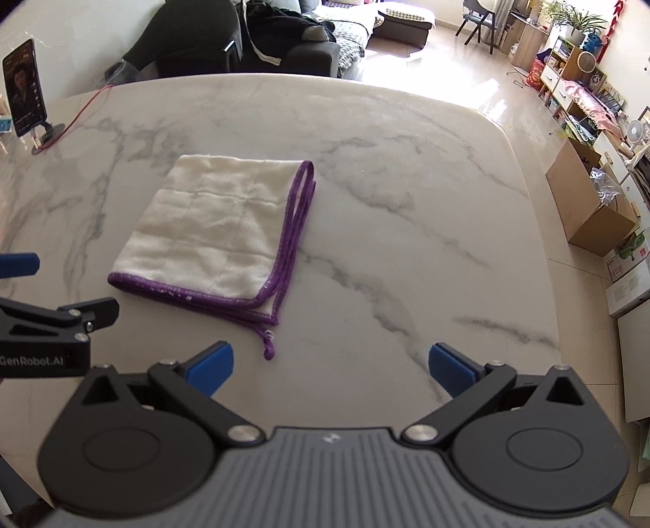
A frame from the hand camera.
farther object (the towel at x=215, y=231 | the surface at x=410, y=197): The surface at x=410, y=197.
the surface at x=563, y=386 observed depth: 6.4 cm.
range the surface at x=163, y=121 to the towel at x=215, y=231: 23.6 cm.
the surface at x=217, y=181 range from camera: 25.0 cm.
the surface at x=217, y=181 / the surface at x=357, y=352 distance: 18.9 cm.
the surface at x=432, y=48 → the surface at x=410, y=197 length: 345.2 cm.
lens-to-surface at x=357, y=352 distance: 20.3 cm.
camera-to-surface at x=297, y=202 distance: 24.0 cm.
